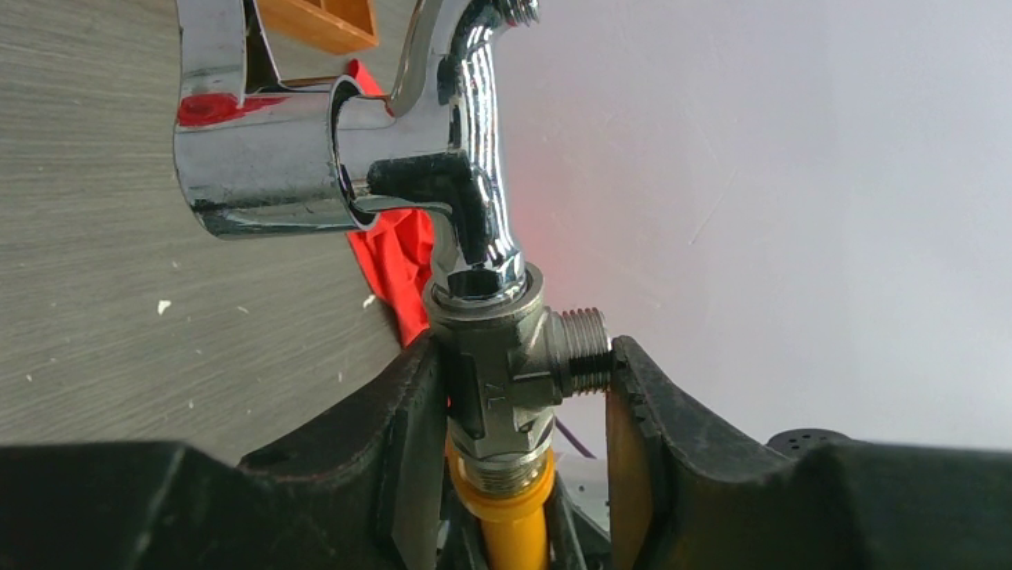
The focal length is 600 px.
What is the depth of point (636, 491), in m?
0.08
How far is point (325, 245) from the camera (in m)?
0.52
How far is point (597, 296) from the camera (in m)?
0.84
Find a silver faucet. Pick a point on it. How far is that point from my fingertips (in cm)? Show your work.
Where the fingertips would meet: pixel (520, 349), depth ≈ 14.9 cm
Silver faucet: pixel (308, 155), depth ≈ 10.2 cm
Ahead = object depth - fingertip depth = 10.2 - 14.9 = -4.7 cm
Right of the fingertips ≈ -3.5 cm
Down from the fingertips ≈ -3.9 cm
Straight-line distance = √(ahead² + right² + down²) = √((-4.7)² + (-3.5)² + (-3.9)²) = 7.0 cm
